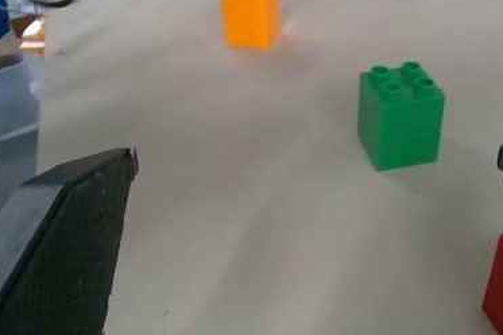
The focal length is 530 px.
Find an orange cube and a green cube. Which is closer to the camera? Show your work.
Orange cube: pixel (251, 12), depth ≈ 35.6 cm
Green cube: pixel (401, 115), depth ≈ 24.3 cm
Depths: 24.3 < 35.6
Answer: green cube
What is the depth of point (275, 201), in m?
0.243
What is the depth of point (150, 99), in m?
0.322
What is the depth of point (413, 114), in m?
0.244
